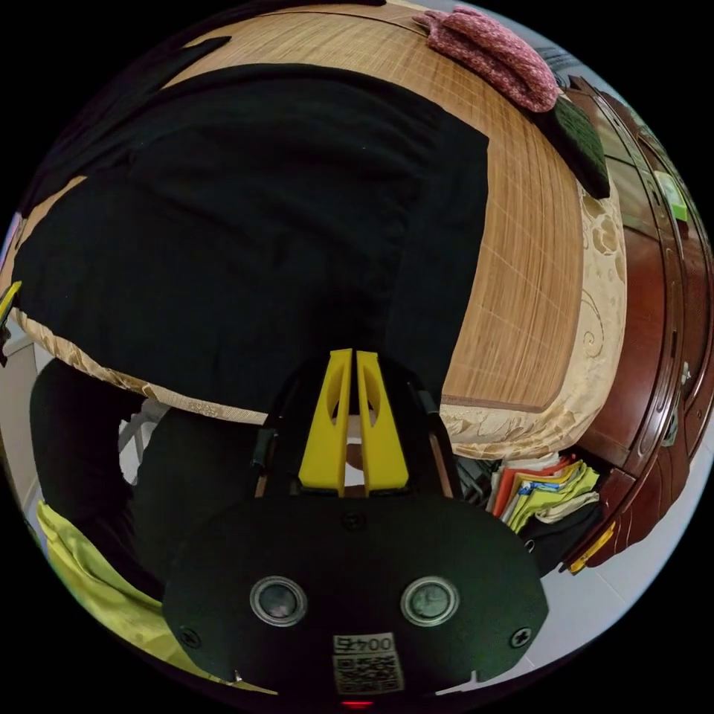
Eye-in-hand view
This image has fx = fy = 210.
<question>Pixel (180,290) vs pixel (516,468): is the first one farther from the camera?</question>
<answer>nope</answer>
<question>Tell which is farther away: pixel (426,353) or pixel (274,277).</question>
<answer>pixel (426,353)</answer>
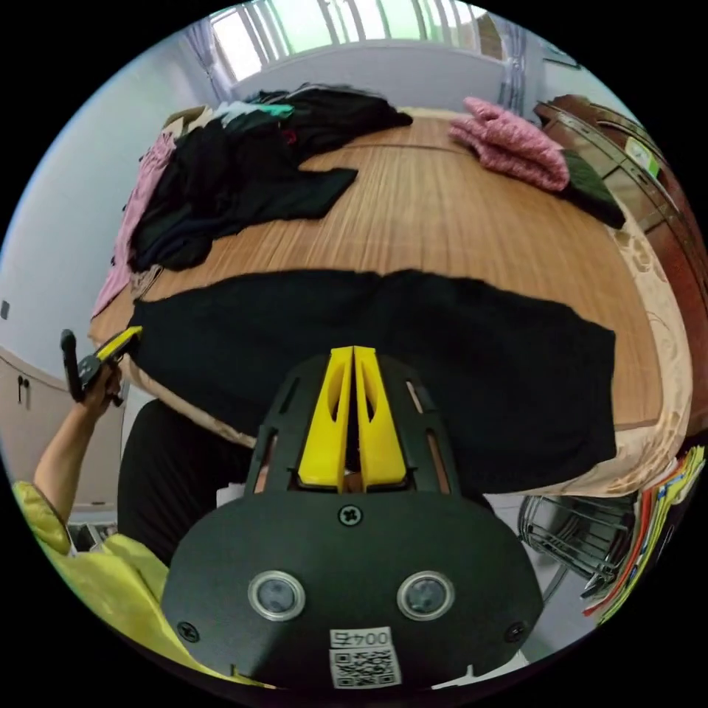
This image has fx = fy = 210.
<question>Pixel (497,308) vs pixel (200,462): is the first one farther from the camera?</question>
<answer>nope</answer>
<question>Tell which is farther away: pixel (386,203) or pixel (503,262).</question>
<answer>pixel (386,203)</answer>
